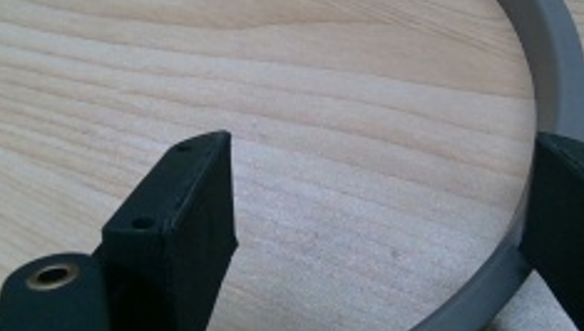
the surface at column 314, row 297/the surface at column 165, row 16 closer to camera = The surface at column 314, row 297
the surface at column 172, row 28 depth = 170 millimeters
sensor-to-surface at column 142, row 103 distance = 154 millimeters
